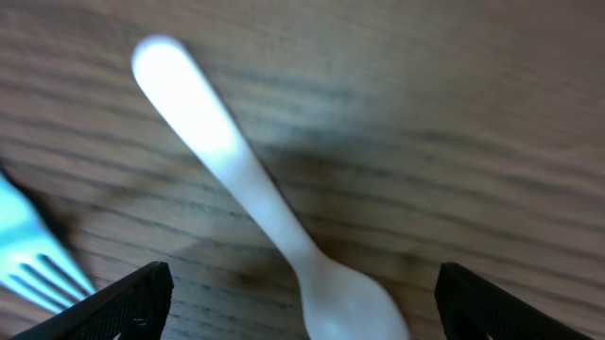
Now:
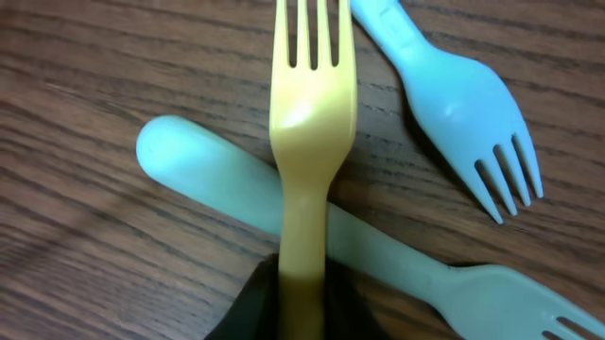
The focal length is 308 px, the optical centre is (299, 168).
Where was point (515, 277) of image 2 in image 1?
out of view
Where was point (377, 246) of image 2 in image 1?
out of view
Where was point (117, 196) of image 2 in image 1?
out of view
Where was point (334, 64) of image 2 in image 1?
out of view
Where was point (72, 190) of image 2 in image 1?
out of view
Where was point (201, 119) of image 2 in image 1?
out of view
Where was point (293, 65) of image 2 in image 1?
out of view
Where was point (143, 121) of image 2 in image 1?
out of view
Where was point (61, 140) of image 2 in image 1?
out of view
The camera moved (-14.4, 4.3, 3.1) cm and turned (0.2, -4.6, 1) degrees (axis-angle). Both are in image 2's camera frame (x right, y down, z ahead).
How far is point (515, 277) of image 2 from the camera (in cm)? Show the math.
Match in image 1: out of view, so can't triangulate
Estimated depth ≈ 9.5 cm
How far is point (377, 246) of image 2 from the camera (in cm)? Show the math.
Match in image 1: out of view, so can't triangulate
Estimated depth ≈ 9.6 cm
